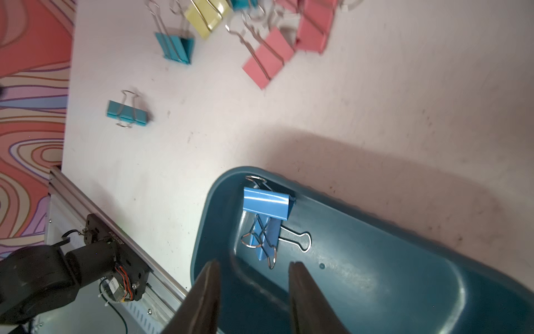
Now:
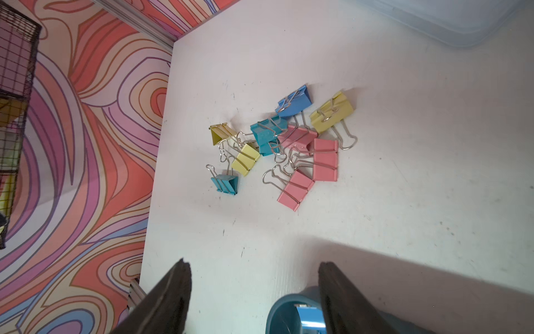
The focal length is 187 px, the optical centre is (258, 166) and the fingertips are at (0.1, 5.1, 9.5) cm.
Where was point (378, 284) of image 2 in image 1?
[334, 173]
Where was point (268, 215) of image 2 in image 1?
[228, 94]
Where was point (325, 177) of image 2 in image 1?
[309, 46]
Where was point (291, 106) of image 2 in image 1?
out of view
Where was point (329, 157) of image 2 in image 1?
[322, 16]
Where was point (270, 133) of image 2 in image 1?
out of view
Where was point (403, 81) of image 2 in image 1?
out of view
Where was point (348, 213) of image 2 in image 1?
[325, 95]
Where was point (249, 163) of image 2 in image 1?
[213, 17]
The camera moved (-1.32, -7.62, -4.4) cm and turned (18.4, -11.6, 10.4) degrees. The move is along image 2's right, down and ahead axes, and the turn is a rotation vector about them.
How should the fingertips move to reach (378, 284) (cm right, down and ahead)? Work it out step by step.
In image 1: (334, 173)
Lens distortion: small, but non-square pixels can throw off triangulation
Depth by eye ≈ 21.0 cm
Right of the camera ≈ 13.5 cm
Down from the camera ≈ 12.3 cm
Offset = (right, down, depth) - fingertips = (13.5, 12.3, 21.0) - (0.1, 5.1, 9.5) = (13.4, 7.2, 11.5) cm
Between the fingers? no
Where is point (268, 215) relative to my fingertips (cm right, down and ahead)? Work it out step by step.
In image 1: (228, 94)
Lens distortion: small, but non-square pixels can throw off triangulation
Depth by eye ≈ 30.8 cm
Right of the camera ≈ 1.6 cm
Down from the camera ≈ 7.4 cm
Offset = (right, down, depth) - fingertips = (1.6, 7.4, 30.8) - (0.1, 5.1, 9.5) = (1.5, 2.3, 21.3) cm
Between the fingers? no
